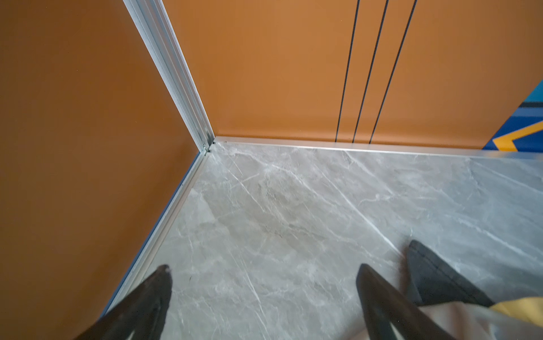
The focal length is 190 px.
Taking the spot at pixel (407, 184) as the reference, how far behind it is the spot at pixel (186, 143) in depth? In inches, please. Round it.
about 6 in
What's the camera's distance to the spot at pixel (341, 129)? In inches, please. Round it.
about 17 in
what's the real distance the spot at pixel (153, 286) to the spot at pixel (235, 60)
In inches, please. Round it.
about 15 in
